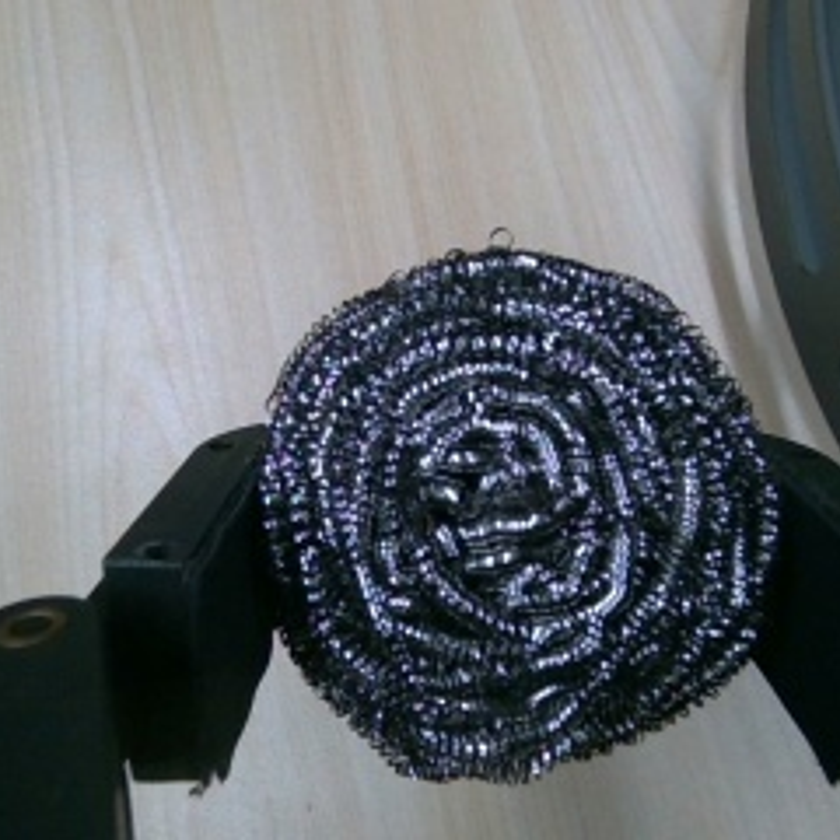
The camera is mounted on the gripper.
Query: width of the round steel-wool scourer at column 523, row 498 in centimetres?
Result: 5.2 centimeters, roughly.
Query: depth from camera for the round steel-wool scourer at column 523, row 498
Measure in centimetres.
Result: About 7.8 centimeters.
